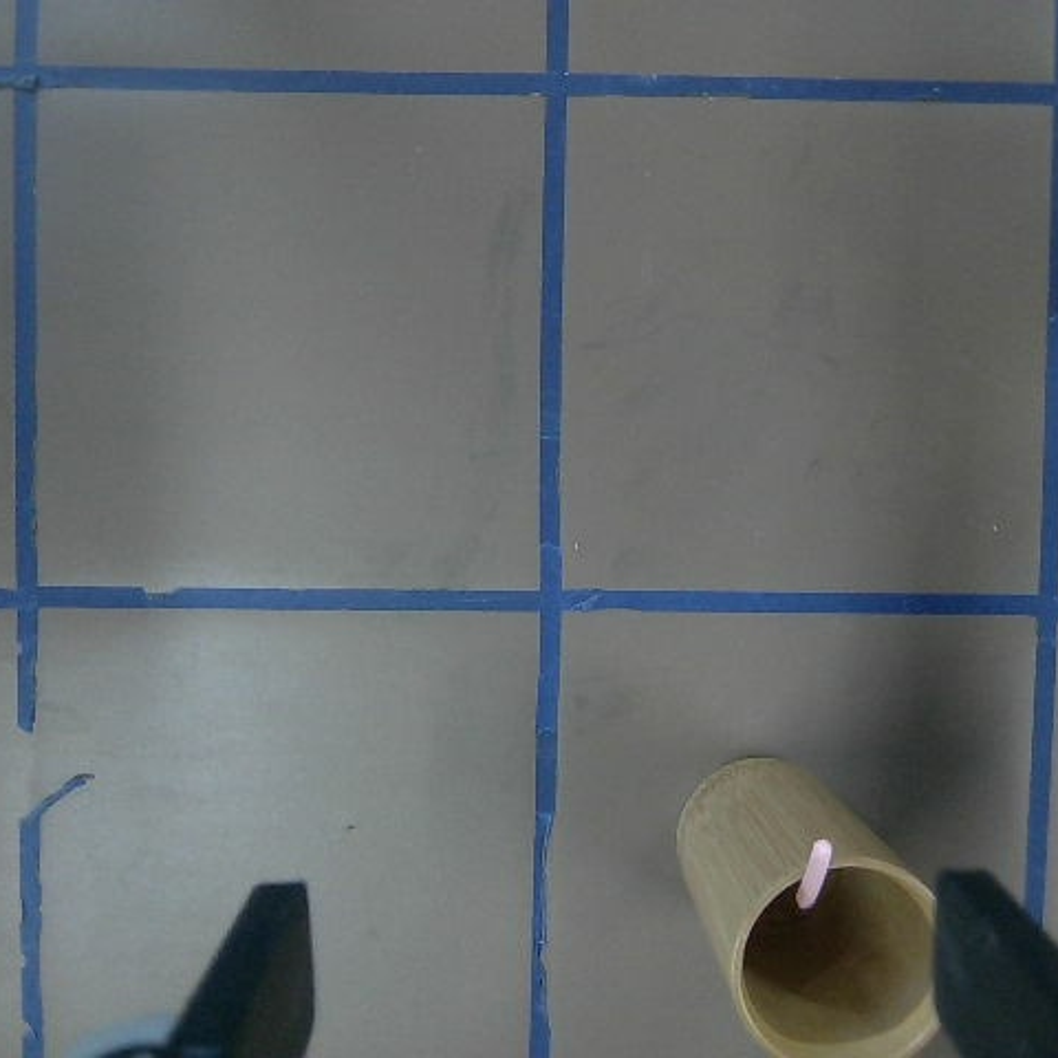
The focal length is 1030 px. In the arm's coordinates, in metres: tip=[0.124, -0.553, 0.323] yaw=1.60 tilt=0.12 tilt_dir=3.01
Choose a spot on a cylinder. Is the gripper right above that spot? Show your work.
Cylinder: at (832, 979)
Going straight down, the gripper lands at: (556, 656)
Error right in the picture ≈ 0.110 m
Error up in the picture ≈ -0.131 m
Picture right, in the arm's axes = (cos(yaw), sin(yaw)) = (cos(1.60), sin(1.60)) = (-0.029, 1.000)
Picture up, in the arm's axes = (-sin(yaw), cos(yaw)) = (-1.000, -0.029)
Move = error right * picture right + error up * picture up = 0.110 * (-0.029, 1.000) + (-0.131) * (-1.000, -0.029) = (0.128, 0.114) m
New position = tip + move = (0.124, -0.553) + (0.128, 0.114) = (0.252, -0.439) m
Distance to move = sqrt(0.128^2 + 0.114^2) = 0.171 m
Lined up (within 0.02 m)? 0.171 >= 0.02, so no
